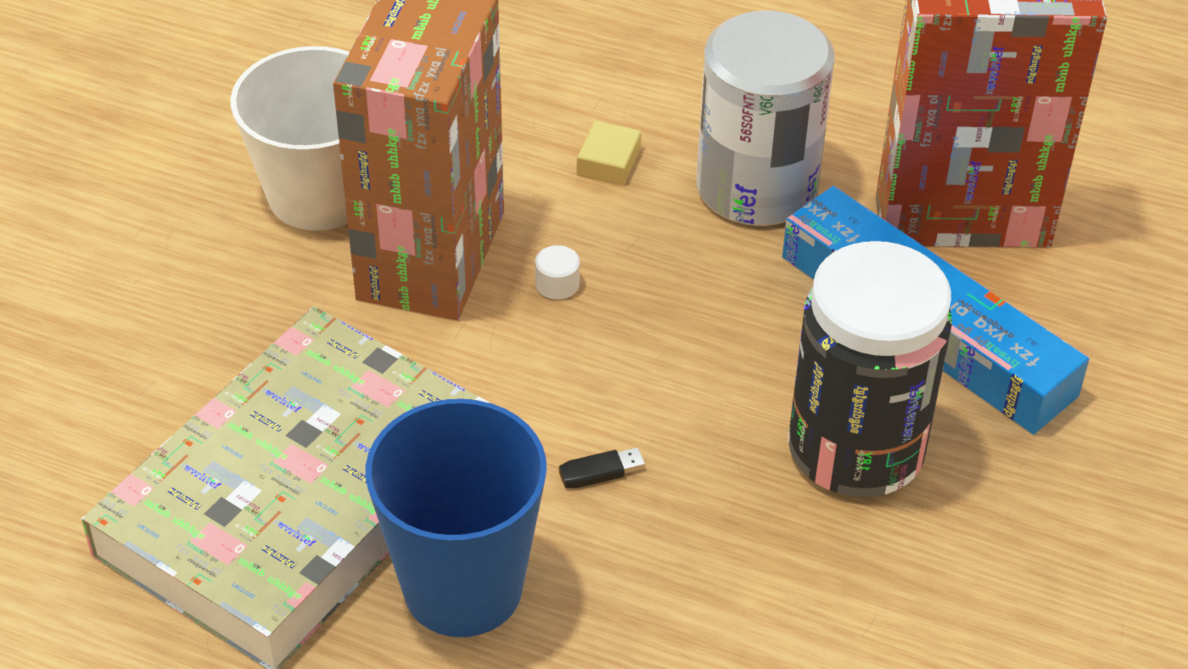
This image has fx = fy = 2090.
**Depth estimate for the cylinder at pixel (557, 272), please. Measure in metres.**
1.194 metres

**How far away does the spot at pixel (455, 291) sit from the point where this was shot (metres)?**
1.178 metres

**Please determine how far apart the spot at pixel (351, 126) and the plug at pixel (600, 468) are. Measure in metres.**
0.224 metres

**Report the depth value at the box at pixel (422, 151). Measure in metres.**
1.104 metres

**Guess how far the spot at pixel (205, 650) is from the lens. Measure in metres.**
1.043 metres

**Between the spot at pixel (916, 318) and the spot at pixel (87, 39), how much farther out is the latter (metres)?**
0.334 metres

**How far do you reckon the spot at pixel (379, 394) is from the spot at pixel (455, 291) (metres)?**
0.091 metres

